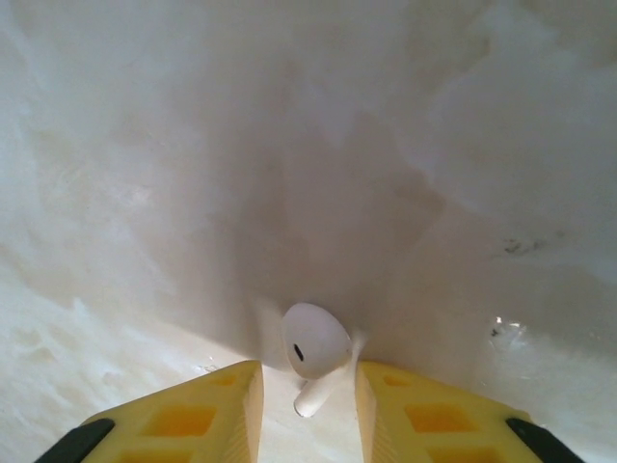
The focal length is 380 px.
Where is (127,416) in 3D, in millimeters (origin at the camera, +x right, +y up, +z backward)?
(-31, -31, -65)

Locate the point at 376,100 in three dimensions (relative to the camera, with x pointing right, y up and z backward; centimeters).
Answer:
(1.2, 2.3, -6.5)

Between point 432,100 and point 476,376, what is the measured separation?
60mm

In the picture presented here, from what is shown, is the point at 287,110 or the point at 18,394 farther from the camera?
the point at 18,394

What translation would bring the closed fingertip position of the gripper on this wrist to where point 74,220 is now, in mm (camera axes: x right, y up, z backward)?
(-61, 39, -4)

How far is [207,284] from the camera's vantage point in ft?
0.306

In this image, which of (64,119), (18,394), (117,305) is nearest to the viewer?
(64,119)

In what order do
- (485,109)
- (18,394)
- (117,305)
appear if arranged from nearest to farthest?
(485,109), (117,305), (18,394)

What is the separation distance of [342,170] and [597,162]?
4.2cm

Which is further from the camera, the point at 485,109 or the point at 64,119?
the point at 64,119

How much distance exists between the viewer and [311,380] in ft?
0.310

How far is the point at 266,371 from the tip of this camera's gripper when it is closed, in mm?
14

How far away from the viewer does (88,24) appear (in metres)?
0.074

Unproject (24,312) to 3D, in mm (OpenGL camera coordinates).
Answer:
(-91, -24, -120)

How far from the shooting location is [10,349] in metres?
0.131

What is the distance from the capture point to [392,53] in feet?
0.202

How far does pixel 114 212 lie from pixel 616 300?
0.108 metres

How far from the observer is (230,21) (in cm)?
6.6

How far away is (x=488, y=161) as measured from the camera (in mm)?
64

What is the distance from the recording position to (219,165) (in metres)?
0.079

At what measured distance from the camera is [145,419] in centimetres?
6.4

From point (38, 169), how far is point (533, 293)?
11.5cm

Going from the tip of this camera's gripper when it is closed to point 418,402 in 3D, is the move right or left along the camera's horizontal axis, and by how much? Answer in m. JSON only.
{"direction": "right", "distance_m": 0.020}

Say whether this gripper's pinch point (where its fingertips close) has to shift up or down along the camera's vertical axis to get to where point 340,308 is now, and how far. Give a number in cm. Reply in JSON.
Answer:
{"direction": "up", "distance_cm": 1.9}

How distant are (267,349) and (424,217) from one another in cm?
5.3

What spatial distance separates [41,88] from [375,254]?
0.266 feet

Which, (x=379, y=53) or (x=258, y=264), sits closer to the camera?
(x=379, y=53)
